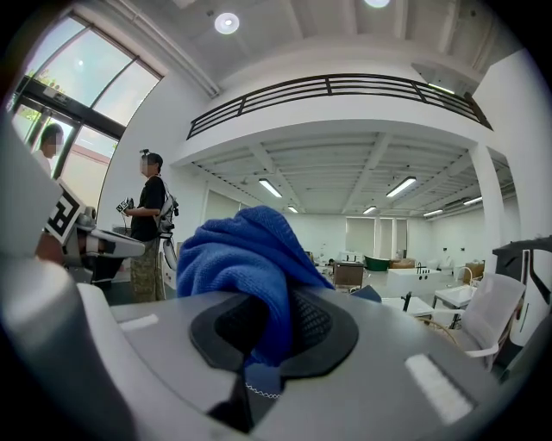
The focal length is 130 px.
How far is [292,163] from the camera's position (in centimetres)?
260.5

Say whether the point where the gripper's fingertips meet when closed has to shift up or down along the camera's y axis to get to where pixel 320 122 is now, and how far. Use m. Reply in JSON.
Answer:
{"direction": "up", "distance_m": 1.113}

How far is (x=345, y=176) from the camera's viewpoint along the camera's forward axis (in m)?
2.835

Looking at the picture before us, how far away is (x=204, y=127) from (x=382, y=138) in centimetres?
326.1

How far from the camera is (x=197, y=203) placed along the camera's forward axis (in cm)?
309.7

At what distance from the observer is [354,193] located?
136.33 inches

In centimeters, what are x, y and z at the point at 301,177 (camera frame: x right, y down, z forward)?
(56.7, -103.1, 320.1)

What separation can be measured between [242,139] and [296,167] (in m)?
1.429

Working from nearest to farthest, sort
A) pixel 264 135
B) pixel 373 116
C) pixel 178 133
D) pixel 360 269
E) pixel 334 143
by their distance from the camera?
1. pixel 373 116
2. pixel 264 135
3. pixel 334 143
4. pixel 178 133
5. pixel 360 269

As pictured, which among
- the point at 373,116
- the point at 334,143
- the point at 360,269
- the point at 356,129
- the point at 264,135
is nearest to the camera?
the point at 373,116

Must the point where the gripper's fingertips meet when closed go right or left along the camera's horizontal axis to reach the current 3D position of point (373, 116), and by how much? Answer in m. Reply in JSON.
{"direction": "right", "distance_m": 1.029}

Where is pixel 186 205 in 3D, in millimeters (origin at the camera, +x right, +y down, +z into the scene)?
(-2246, -296, 2786)

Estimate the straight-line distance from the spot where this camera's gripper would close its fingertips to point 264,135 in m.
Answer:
1.830

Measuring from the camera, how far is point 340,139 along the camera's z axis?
1.744m

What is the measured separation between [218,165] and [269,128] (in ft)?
6.597

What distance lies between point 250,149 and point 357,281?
405.6 centimetres

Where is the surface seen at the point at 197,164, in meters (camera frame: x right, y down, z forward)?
(-2.045, -1.338, 2.814)

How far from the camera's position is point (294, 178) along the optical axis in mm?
3327

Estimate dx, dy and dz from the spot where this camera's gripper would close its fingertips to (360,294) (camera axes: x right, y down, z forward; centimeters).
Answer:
(57.6, 48.1, 63.8)

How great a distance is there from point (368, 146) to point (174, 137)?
3.874 m

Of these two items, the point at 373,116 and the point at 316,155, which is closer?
the point at 373,116

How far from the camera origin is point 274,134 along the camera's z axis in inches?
59.33

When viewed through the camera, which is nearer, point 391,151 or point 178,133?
point 391,151

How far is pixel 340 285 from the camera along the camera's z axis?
10.633ft

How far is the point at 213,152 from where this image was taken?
1912mm

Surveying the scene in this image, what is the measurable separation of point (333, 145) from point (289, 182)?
71.33 inches

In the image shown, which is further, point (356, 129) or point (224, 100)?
point (224, 100)
